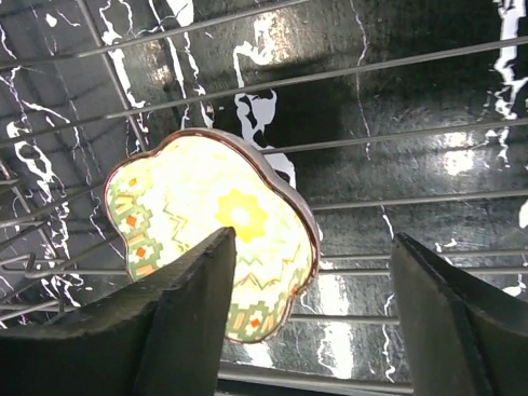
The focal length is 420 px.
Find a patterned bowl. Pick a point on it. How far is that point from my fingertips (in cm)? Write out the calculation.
Where the fingertips would meet: at (309, 240), depth ≈ 14.9 cm
Patterned bowl: at (205, 180), depth ≈ 20.2 cm
Forward = object depth - fingertip depth = 20.2 - 14.9 = 5.3 cm
Right of the fingertips ≈ -5.0 cm
Down from the fingertips ≈ -2.1 cm
Distance = sqrt(forward^2 + right^2 + down^2) = sqrt(5.3^2 + (-5.0)^2 + (-2.1)^2) = 7.6 cm
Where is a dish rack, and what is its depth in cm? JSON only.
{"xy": [40, 269], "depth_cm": 33.3}
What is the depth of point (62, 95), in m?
0.243
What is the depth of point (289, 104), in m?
0.207
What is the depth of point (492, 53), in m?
0.172
